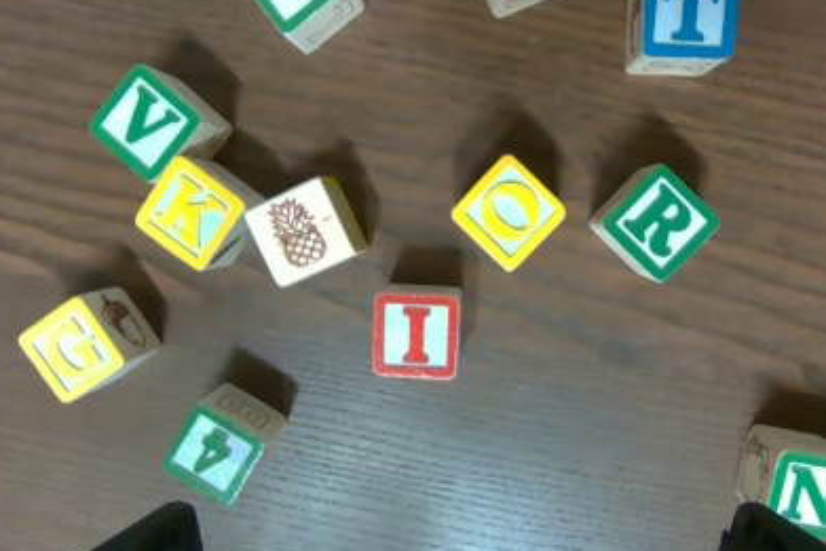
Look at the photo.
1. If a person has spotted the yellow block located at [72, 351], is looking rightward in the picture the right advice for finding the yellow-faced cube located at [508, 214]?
Yes
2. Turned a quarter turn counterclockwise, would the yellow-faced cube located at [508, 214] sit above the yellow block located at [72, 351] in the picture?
Yes
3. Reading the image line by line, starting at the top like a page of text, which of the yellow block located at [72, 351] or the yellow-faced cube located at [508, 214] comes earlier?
The yellow-faced cube
